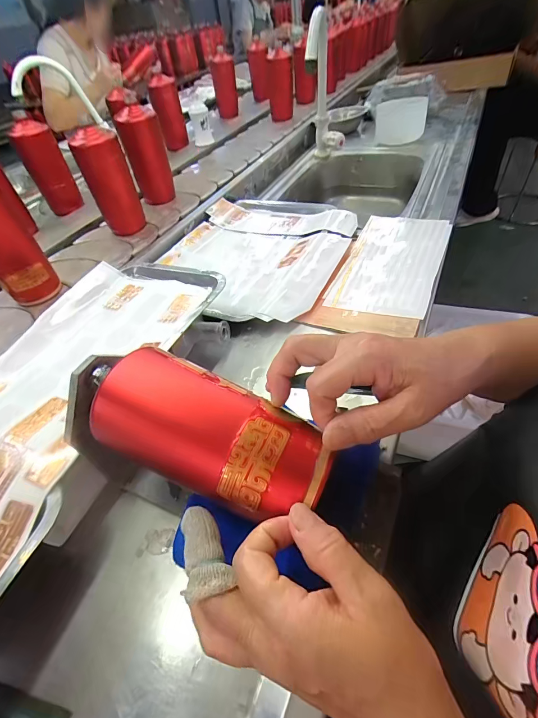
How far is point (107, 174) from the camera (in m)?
0.607
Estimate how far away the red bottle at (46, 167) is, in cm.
72.6
